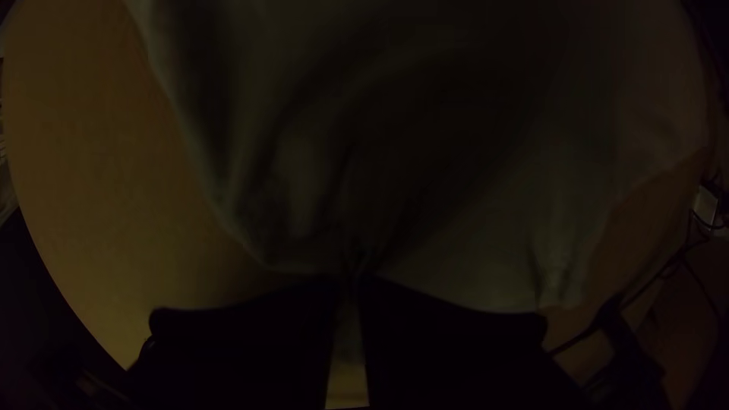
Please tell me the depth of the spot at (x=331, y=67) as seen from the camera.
I'd estimate 3.0 in.
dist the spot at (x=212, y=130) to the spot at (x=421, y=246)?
roughly 3.7 in
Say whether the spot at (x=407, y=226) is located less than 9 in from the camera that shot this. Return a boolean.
true
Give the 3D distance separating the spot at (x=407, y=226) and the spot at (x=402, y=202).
The distance is about 0.4 in.
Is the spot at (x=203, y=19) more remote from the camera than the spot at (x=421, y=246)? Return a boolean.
false
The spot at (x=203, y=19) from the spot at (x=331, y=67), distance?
Around 2.0 in, point to point.
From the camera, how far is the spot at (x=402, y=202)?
The spot at (x=402, y=202) sits about 3.9 in away.
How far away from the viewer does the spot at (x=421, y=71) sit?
Approximately 3.1 in.
